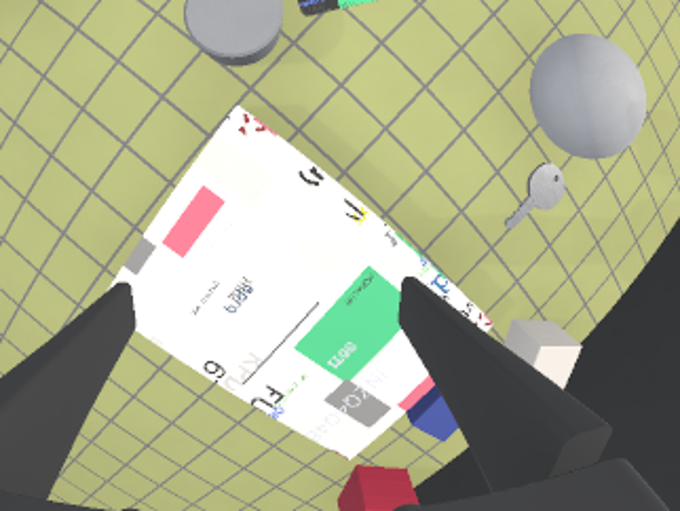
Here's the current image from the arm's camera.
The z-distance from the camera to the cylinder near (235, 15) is 153 millimetres.
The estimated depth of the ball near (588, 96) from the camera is 163 millimetres.
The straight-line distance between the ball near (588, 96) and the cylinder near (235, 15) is 161 millimetres.
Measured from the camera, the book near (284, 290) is 197 millimetres away.
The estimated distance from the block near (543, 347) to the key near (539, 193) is 90 millimetres.
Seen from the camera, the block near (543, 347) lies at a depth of 228 millimetres.
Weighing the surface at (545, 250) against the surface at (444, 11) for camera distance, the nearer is the surface at (444, 11).
